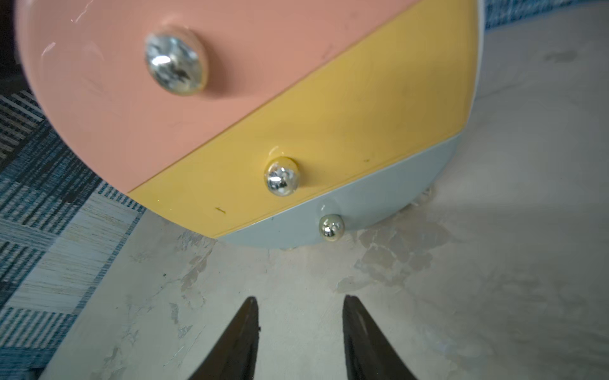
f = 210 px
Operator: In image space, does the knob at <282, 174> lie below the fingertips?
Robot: No.
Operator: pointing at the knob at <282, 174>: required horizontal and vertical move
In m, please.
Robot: Left: 0.011 m / up: 0.043 m.
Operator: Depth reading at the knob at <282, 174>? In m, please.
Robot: About 0.112 m.
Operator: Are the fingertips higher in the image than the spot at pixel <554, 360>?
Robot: Yes.
